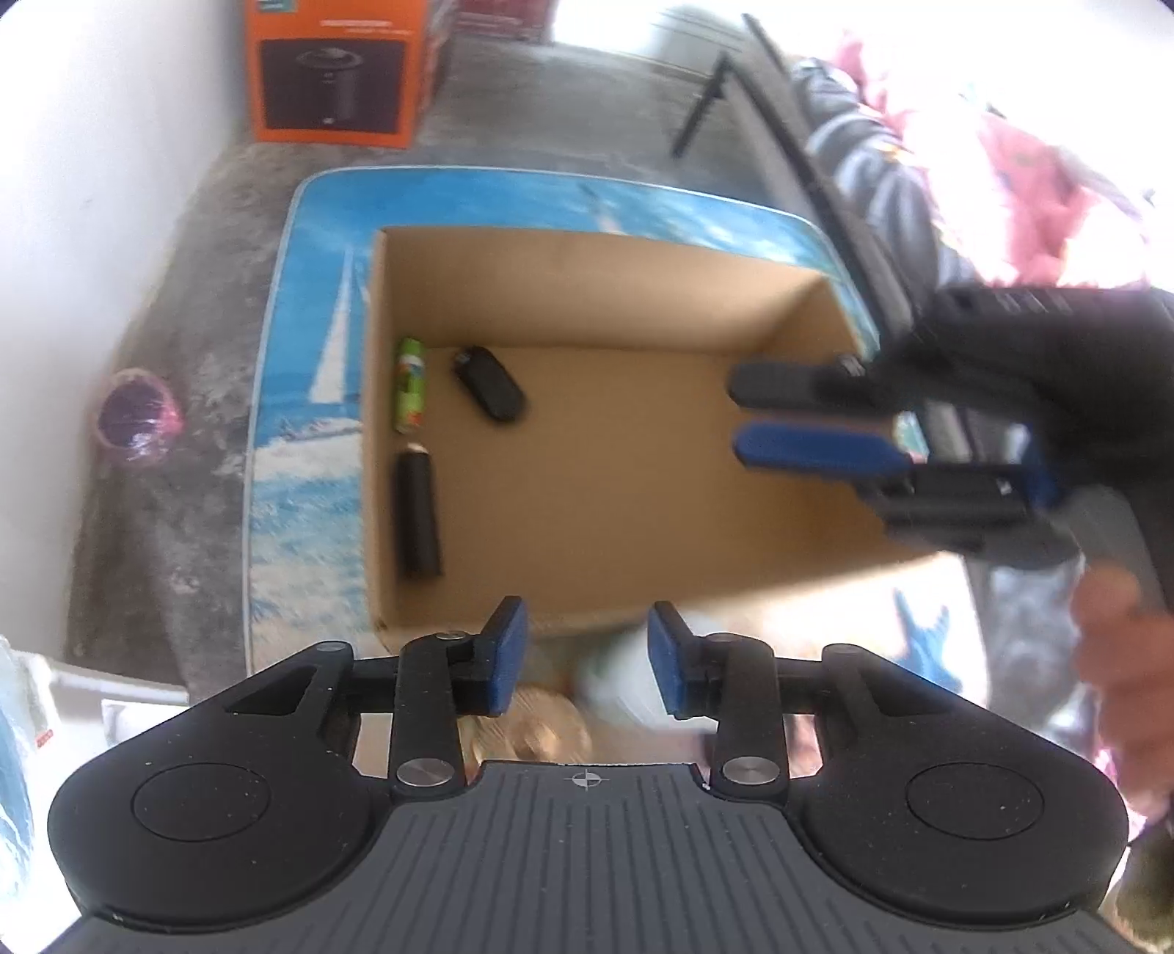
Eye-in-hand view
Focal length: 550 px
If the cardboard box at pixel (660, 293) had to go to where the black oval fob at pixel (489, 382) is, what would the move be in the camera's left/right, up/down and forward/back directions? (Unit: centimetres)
11.2 cm left; 6.3 cm down; 0.6 cm back
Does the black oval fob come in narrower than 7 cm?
yes
